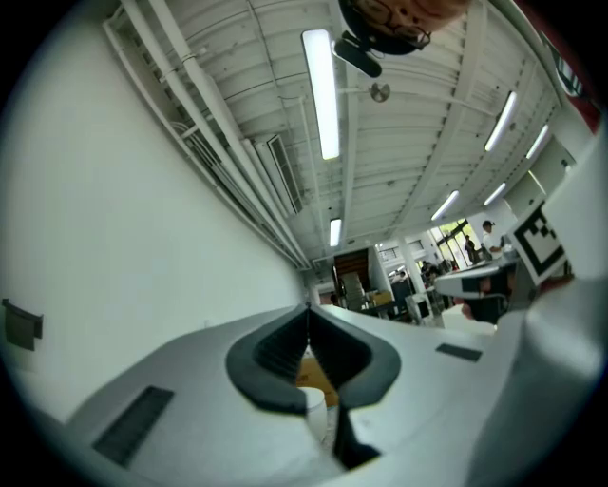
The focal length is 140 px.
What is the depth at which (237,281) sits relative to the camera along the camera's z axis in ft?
4.888

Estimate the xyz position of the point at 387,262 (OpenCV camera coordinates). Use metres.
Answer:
(2.370, 0.685, 3.892)

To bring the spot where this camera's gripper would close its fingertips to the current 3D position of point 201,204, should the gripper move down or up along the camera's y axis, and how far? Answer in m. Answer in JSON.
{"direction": "up", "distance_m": 0.381}

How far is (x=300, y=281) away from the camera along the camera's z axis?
4586 mm

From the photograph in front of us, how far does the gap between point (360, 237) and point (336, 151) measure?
9.247 ft

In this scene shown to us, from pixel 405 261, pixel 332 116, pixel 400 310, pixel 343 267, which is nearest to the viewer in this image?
pixel 332 116

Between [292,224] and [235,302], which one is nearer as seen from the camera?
[235,302]

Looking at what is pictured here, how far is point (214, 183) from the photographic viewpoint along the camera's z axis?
1.254 m

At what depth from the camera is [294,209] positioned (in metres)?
2.081

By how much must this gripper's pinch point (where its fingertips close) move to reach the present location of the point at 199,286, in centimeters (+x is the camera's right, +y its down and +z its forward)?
(-85.5, 31.6, 83.7)

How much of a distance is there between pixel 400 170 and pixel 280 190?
1.987 meters

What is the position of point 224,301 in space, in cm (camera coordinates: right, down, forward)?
(-77.8, 58.1, 119.5)

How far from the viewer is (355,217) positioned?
2.976 m

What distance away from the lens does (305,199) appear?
2288mm

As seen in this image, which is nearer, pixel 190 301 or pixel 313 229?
pixel 190 301

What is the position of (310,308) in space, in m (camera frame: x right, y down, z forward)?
(0.003, 0.051, 0.100)

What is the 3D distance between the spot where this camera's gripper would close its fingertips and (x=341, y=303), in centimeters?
485.4

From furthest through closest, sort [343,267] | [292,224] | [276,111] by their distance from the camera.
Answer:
[343,267], [292,224], [276,111]

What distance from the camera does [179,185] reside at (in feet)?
2.937

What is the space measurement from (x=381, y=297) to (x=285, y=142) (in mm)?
3917

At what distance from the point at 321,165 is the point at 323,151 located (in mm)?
501

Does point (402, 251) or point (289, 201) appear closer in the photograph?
point (289, 201)

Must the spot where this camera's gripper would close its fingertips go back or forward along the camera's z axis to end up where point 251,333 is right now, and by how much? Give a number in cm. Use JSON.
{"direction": "back", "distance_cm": 4.5}

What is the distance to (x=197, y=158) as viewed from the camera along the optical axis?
1.021 meters

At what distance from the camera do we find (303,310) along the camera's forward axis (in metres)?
0.097

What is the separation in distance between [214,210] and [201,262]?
0.582 metres

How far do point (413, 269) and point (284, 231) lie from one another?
3601 millimetres
